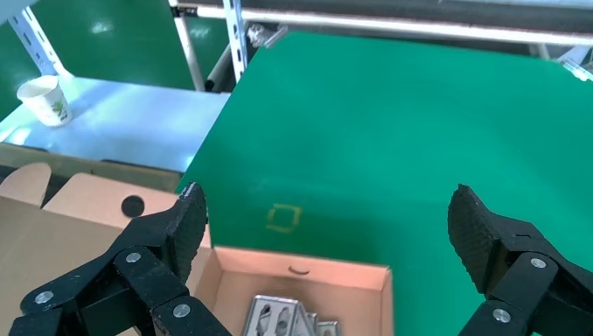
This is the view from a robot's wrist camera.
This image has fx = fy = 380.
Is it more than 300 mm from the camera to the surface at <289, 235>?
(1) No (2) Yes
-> (2) Yes
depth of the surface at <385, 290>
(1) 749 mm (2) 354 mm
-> (2) 354 mm
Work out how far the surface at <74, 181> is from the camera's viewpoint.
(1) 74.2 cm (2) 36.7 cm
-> (2) 36.7 cm
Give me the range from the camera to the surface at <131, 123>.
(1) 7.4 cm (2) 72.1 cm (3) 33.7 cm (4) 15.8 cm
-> (2) 72.1 cm
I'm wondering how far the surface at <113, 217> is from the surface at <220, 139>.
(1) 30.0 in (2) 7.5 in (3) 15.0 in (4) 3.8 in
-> (2) 7.5 in
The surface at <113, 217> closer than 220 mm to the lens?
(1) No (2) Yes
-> (1) No
